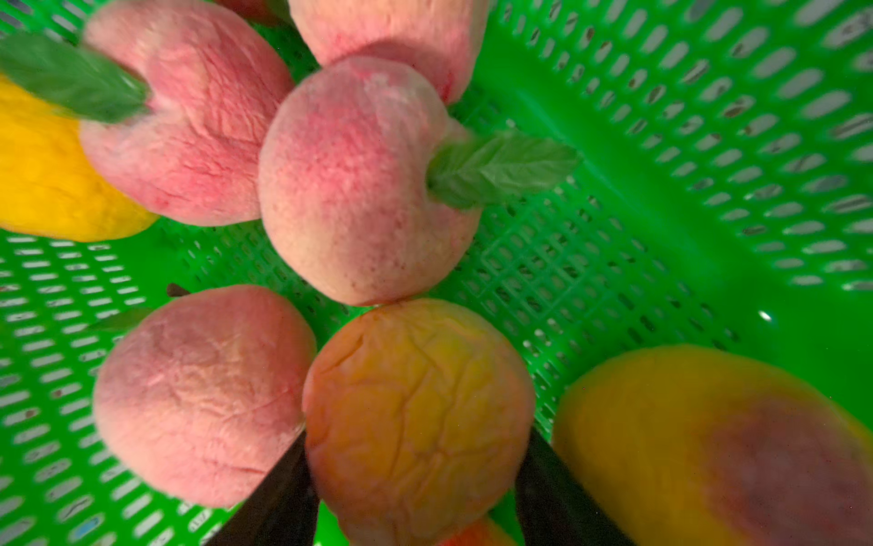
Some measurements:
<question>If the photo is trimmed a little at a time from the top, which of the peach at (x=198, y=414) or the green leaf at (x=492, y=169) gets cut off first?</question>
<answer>The green leaf.</answer>
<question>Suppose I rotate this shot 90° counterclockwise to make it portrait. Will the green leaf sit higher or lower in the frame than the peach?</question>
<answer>Higher.</answer>
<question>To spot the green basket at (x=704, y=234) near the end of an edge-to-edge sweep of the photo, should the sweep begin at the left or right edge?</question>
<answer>Left.</answer>
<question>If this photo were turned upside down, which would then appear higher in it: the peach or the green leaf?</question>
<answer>The peach.</answer>
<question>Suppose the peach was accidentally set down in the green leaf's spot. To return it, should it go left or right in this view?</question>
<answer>Left.</answer>
